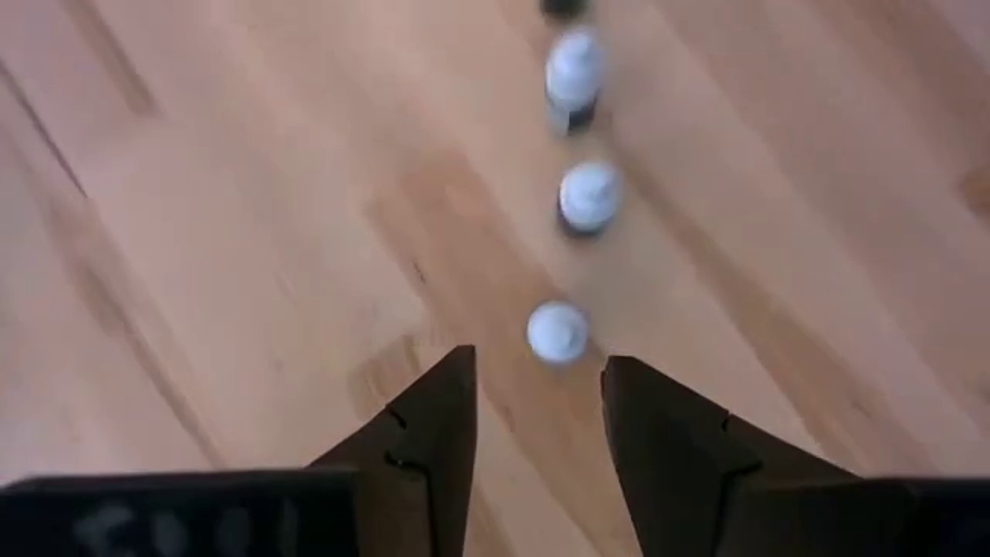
If the picture were mirrored top-to-bottom, would the tiny white-capped bottle located at (559, 325) then sit nearer the top edge than the small bottle located at (576, 62)? -> Yes.
Measuring in pixels up from the bottom edge of the photo, is the tiny white-capped bottle located at (559, 325) at a lesser height than the small bottle located at (576, 62)? -> Yes.
